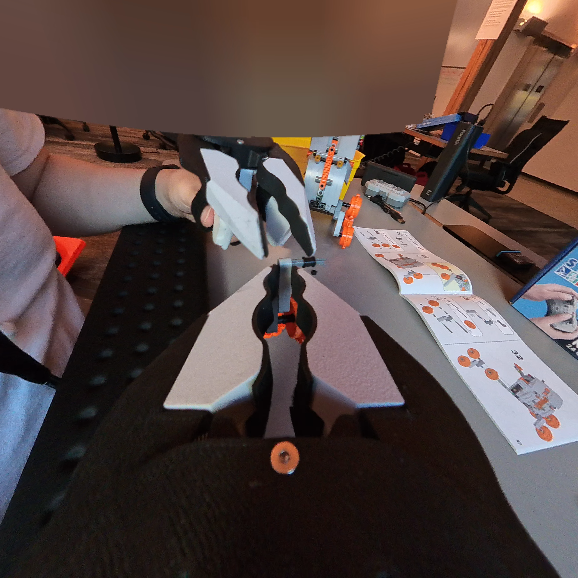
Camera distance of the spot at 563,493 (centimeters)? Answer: About 18.1 centimeters from the camera.
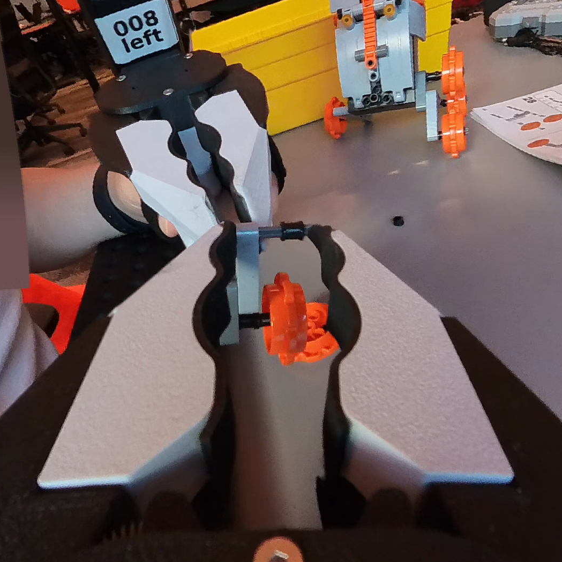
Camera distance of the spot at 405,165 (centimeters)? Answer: About 36.3 centimeters from the camera.
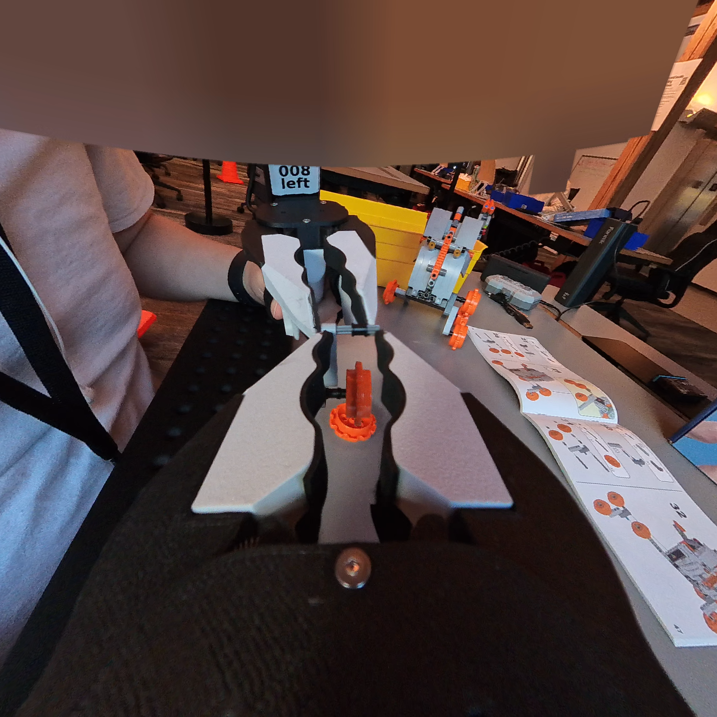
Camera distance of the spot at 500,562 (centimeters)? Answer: About 5.1 centimeters from the camera.
